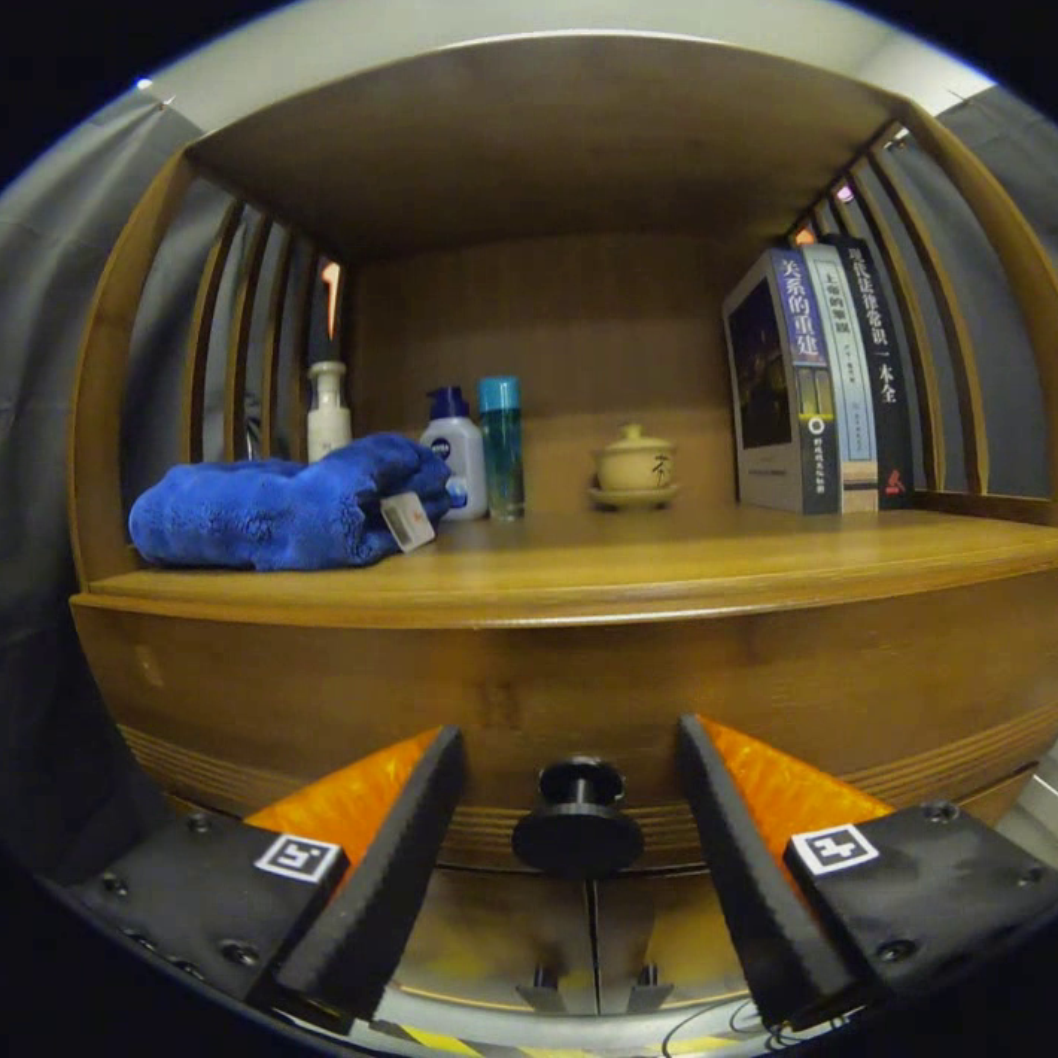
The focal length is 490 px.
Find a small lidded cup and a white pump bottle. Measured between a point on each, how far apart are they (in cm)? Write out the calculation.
Small lidded cup: at (634, 465), depth ≈ 41.4 cm
White pump bottle: at (328, 410), depth ≈ 41.2 cm
Difference across the image ≈ 29.5 cm
Depth difference = 41.4 − 41.2 = 0.2 cm
Straight-line distance = √(difference across the image² + depth difference²) = √(29.5² + 0.2²) = 29.5 cm
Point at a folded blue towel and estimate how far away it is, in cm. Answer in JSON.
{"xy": [282, 510], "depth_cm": 19.6}
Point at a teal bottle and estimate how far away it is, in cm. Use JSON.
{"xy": [501, 446], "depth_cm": 42.6}
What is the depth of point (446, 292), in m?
0.48
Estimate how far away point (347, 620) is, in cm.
16.0
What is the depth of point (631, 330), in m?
0.48
